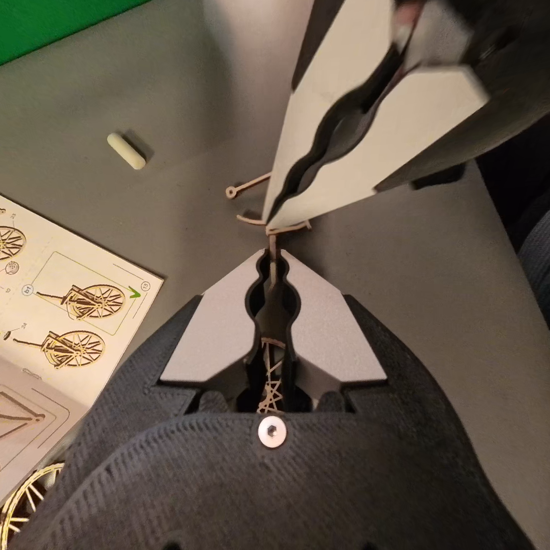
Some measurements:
Please give distance of the wooden wheel assembly near x=272, y=383 from the point at x=191, y=213. (Unit: centimetres) -> 12.5 cm.
How much is the distance from the instruction sheet near x=74, y=285 to the point at x=210, y=386? (Unit: centimetres) -> 14.7 cm.
What's the camera depth reading for the point at x=191, y=213? (Unit: centimetres) -> 16.0 cm.
